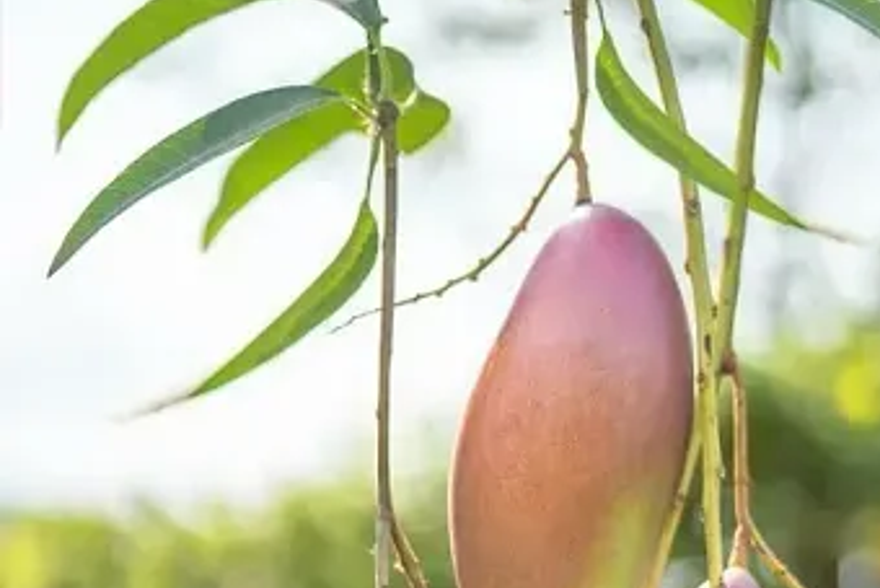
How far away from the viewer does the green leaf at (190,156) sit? Roughly 0.729 meters.
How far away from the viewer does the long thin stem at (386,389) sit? Roughly 0.676 meters.
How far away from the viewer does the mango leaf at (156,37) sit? Roughly 0.765 meters.
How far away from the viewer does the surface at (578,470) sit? Roughly 0.690 meters.
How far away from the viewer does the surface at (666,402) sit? Roughly 0.692 meters.
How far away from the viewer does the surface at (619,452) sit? Roughly 0.689 meters.
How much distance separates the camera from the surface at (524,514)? Its depth is about 0.698 meters.
